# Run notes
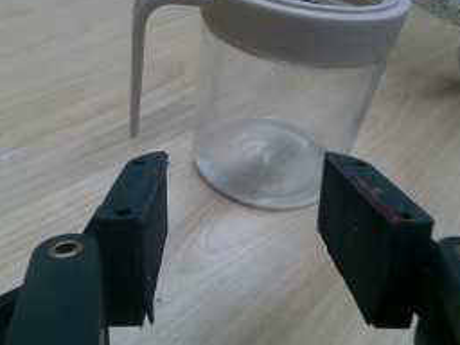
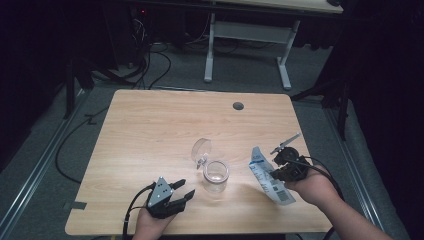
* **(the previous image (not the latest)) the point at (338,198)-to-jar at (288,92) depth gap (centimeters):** 5
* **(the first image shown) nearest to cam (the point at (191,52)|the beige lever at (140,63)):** beige lever at (140,63)
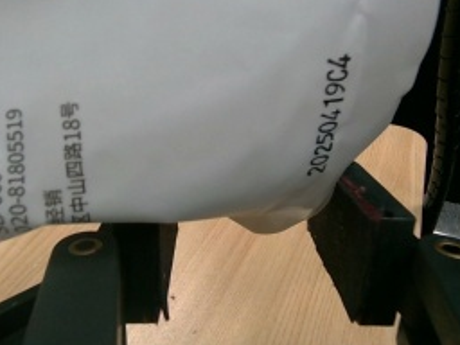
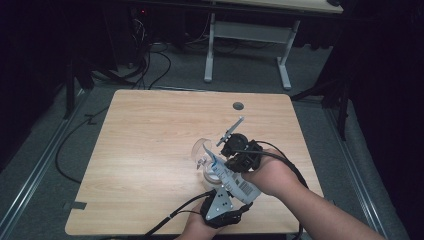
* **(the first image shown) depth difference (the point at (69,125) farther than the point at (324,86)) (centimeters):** 7
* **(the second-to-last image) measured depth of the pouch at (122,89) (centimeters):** 6
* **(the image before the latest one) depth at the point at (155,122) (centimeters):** 6
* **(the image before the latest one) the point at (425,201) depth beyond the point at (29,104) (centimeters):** 19
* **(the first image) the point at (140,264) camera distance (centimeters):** 7
